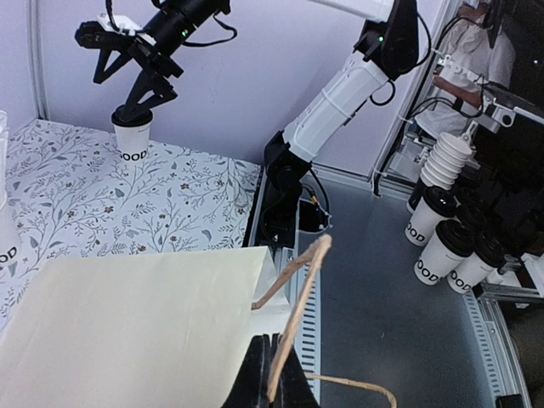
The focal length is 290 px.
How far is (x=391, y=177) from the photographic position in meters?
0.782

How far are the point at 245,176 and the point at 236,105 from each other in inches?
7.13

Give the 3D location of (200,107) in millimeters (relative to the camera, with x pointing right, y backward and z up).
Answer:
(-173, -687, 231)

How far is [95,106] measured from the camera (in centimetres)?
69.5

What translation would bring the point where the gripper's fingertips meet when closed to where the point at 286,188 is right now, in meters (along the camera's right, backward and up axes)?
(0.027, -0.395, 0.072)

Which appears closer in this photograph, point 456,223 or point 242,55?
point 456,223

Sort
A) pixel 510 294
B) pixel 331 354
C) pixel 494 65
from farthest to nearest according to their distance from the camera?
1. pixel 494 65
2. pixel 510 294
3. pixel 331 354

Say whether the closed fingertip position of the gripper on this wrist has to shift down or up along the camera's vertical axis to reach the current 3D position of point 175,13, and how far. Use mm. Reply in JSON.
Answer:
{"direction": "up", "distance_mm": 286}

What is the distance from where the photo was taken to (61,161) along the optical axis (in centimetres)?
54.4

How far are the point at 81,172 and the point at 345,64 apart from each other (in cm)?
55.7

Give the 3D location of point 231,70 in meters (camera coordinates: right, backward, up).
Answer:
(-0.088, -0.626, 0.302)

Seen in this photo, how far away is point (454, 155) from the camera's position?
551mm

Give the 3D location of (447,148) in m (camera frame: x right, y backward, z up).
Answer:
(0.398, -0.558, 0.116)

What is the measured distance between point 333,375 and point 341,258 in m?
0.223

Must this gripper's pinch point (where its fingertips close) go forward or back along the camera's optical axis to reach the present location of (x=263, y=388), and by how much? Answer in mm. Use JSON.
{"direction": "back", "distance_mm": 28}

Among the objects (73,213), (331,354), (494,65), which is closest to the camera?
(331,354)

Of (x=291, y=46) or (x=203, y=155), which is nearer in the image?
(x=291, y=46)

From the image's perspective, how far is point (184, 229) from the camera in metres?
0.487

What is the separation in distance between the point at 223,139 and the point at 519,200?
2772 millimetres

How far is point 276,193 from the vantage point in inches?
20.48

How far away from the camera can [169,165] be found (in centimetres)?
61.9

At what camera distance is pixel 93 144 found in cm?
61.6

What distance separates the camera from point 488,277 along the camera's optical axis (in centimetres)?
49.9

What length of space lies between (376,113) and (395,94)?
2.67 inches

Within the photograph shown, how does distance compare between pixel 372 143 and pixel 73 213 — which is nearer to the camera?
pixel 73 213

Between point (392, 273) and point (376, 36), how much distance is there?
1.362ft

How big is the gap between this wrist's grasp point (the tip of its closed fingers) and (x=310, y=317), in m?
0.341
